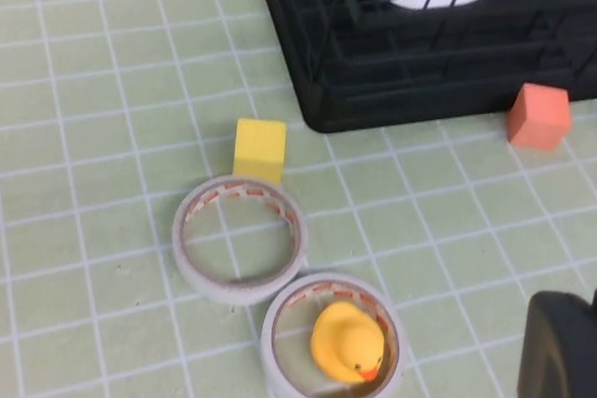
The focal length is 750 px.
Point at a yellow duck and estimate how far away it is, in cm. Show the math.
Position in the image: (347, 346)
Edge pixels: (338, 381), (357, 307)
Span in pixels = sqrt((357 - 338)^2 + (381 - 307)^2) = 76 px
Actual span: about 4.8 cm
Depth = focal length * actual span / span in pixels = 750 * 4.8 / 76 = 47.4 cm
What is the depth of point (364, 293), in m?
0.505
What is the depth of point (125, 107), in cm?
59.4
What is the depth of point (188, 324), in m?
0.497
